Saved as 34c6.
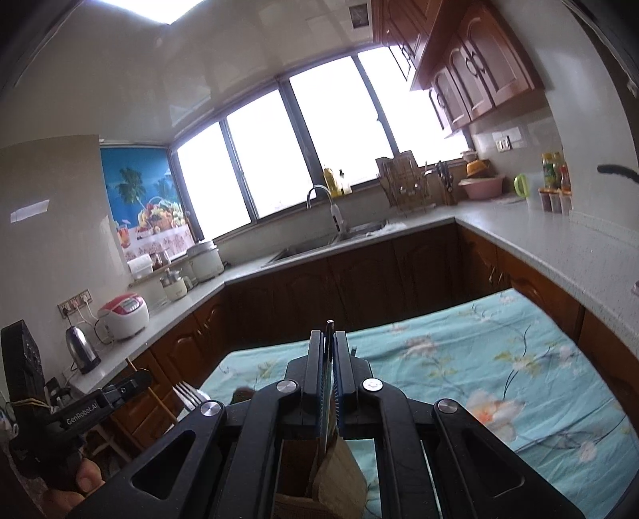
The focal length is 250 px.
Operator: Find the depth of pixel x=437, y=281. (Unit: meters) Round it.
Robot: 1.2 meters
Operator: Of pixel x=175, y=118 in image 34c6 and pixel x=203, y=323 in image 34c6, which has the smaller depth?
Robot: Pixel x=203, y=323 in image 34c6
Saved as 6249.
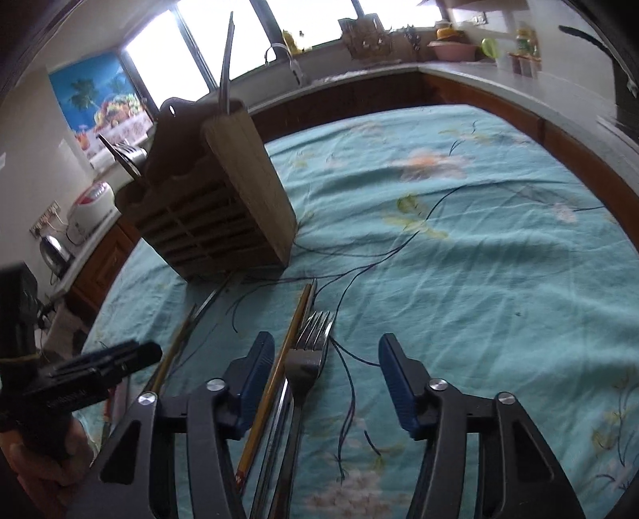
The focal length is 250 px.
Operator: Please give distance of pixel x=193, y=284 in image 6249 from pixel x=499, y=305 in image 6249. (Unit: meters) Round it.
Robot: 0.3 meters
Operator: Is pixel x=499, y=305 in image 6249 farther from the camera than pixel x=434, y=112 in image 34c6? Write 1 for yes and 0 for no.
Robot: 0
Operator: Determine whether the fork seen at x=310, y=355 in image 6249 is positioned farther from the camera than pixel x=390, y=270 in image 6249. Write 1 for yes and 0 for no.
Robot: 0
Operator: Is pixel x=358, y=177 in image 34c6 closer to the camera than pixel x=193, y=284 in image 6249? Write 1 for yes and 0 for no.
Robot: 0
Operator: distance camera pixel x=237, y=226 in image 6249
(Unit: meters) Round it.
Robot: 0.2 meters
